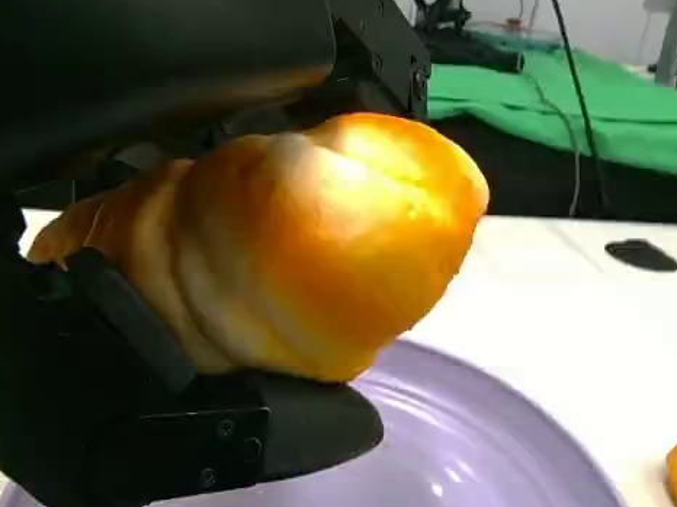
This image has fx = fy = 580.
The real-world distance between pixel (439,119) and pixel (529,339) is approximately twenty-four centimetres.
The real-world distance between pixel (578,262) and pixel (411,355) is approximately twenty-four centimetres.
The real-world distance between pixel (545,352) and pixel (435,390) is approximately ten centimetres.
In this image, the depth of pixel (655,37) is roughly one hundred fifty-three centimetres.
